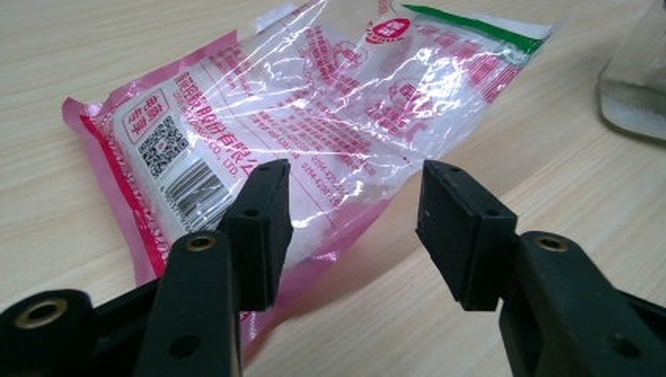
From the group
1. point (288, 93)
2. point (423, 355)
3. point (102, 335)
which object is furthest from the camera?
point (288, 93)

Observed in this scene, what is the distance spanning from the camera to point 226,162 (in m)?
0.14

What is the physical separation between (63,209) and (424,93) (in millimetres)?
182

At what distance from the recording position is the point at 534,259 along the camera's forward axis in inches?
2.62

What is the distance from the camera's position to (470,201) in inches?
3.21

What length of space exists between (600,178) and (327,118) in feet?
0.55

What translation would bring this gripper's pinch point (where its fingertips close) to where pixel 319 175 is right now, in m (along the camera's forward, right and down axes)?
(0.031, -0.015, -0.008)

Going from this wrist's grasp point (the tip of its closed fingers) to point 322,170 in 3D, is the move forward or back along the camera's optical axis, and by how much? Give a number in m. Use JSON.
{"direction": "forward", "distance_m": 0.031}

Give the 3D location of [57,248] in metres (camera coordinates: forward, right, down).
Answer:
(0.150, -0.122, 0.027)

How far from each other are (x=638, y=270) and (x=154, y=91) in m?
0.25

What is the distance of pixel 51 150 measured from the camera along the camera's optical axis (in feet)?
0.60

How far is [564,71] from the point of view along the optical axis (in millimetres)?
267

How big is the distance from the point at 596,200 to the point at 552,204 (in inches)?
1.12

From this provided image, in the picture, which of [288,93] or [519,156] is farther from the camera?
[519,156]

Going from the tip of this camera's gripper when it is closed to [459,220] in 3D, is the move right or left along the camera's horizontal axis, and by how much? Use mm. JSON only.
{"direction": "right", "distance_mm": 21}

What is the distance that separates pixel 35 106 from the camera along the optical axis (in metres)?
0.20

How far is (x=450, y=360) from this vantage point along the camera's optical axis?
135mm

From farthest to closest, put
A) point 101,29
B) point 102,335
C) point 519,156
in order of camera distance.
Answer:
point 101,29, point 519,156, point 102,335

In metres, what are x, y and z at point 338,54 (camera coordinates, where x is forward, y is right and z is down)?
(0.182, 0.003, -0.072)

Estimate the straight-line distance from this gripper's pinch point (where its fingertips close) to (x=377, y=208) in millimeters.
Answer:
34

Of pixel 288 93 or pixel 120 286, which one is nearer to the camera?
pixel 120 286

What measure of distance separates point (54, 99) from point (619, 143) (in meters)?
0.36

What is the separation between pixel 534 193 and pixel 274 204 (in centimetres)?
16.6

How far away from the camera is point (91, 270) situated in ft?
0.47

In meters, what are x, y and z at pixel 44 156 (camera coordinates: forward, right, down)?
(0.179, -0.153, -0.017)

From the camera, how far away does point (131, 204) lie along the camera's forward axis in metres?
0.15
